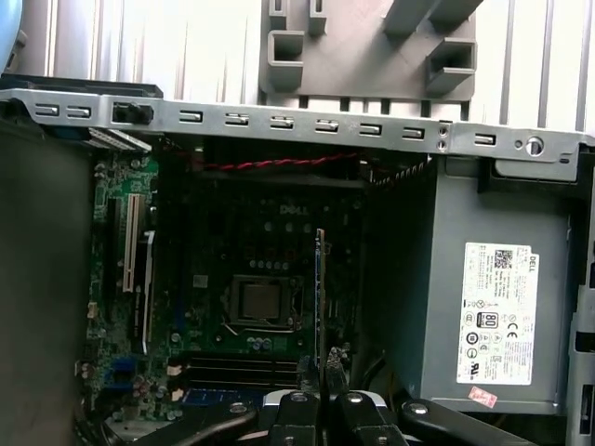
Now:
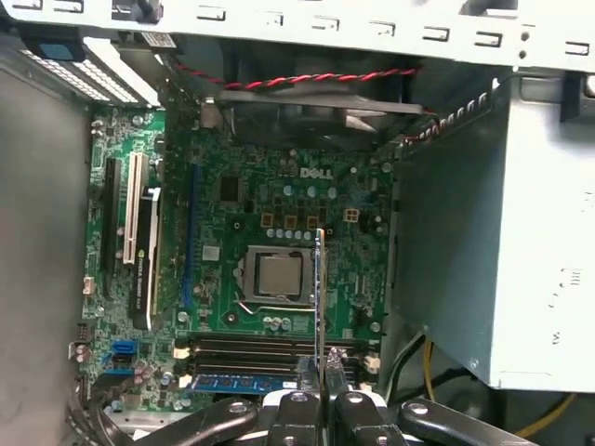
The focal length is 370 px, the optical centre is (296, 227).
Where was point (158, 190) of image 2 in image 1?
[152, 233]
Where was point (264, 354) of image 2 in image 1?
[247, 370]
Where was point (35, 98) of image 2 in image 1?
[47, 154]
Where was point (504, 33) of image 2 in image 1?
[426, 128]
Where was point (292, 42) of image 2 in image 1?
[255, 138]
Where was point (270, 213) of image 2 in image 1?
[252, 246]
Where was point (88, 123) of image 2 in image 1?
[92, 167]
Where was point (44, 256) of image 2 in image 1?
[54, 288]
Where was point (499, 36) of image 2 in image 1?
[422, 130]
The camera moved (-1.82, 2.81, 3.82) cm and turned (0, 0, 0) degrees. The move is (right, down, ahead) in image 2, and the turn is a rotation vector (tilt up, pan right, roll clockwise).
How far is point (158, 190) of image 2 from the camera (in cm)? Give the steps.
In image 1: (152, 233)
Lens distortion: small
Without the rotation = (152, 233) rotated by (0, 0, 0) degrees = (152, 233)
Parallax in y = 233 - 190 = 43 px
Pixels from centre = 233 - 227 = 6 px
Depth = (focal length × move down - pixels from centre × move ahead) / parallax = (370 × 2.81 - 6 × 3.82) / 43 = (1039.7 - 22.92) / 43 = 1016.78 / 43 = 23.6 cm
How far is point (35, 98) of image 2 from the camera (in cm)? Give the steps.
In image 1: (47, 154)
Lens distortion: small
Without the rotation = (47, 154) rotated by (0, 0, 0) degrees = (47, 154)
Parallax in y = 154 - 98 = 56 px
Pixels from centre = 154 - 227 = -73 px
Depth = (focal length × move down - pixels from centre × move ahead) / parallax = (370 × 2.81 - (-73) × 3.82) / 56 = (1039.7 - (-278.86)) / 56 = 1318.56 / 56 = 23.5 cm
